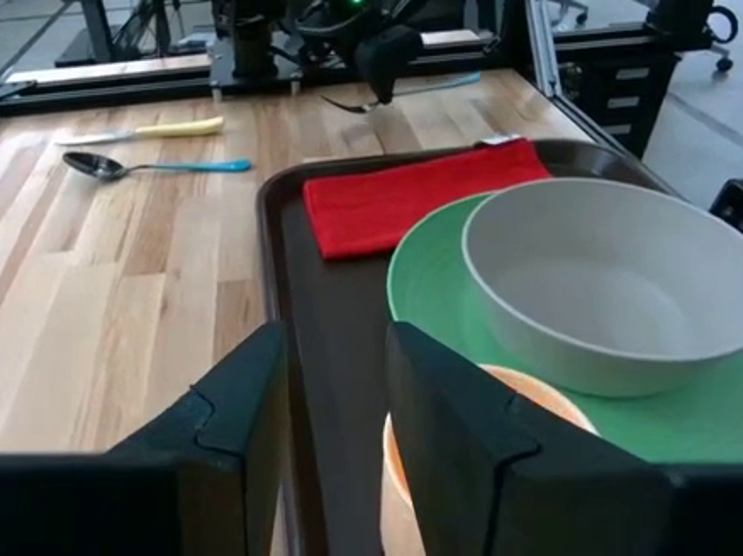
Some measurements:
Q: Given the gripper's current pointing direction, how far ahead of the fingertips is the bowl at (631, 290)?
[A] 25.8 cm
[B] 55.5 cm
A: [A] 25.8 cm
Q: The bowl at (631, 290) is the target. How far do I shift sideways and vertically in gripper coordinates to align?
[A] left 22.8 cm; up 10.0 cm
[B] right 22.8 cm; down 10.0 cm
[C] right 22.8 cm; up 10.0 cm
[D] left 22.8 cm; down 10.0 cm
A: [B] right 22.8 cm; down 10.0 cm
